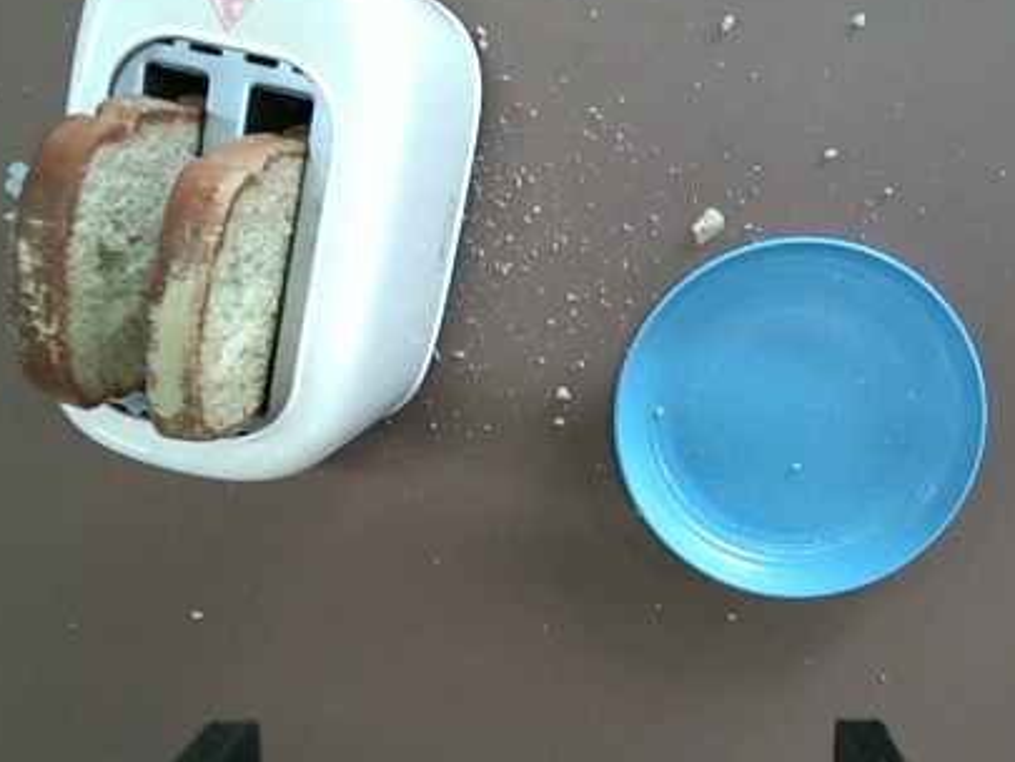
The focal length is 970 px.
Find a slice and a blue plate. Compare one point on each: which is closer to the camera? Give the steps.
Slice: pixel (106, 169), depth: about 31.8 cm
Blue plate: pixel (800, 399), depth: about 53.1 cm
Comparison: 31.8 < 53.1
Closer: slice
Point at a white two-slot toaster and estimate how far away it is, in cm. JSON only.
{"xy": [239, 11], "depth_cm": 35.7}
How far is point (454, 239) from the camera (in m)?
0.51
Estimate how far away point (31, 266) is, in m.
0.30
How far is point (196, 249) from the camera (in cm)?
30.2
